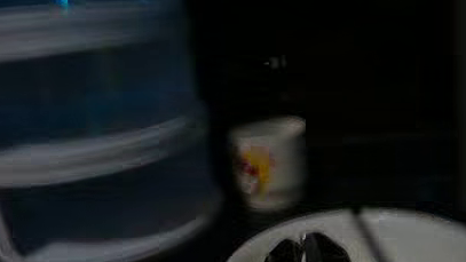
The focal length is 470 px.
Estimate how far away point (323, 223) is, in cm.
32.1
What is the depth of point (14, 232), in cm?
42.0
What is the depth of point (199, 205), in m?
0.487
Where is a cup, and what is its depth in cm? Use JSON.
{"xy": [270, 166], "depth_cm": 48.1}
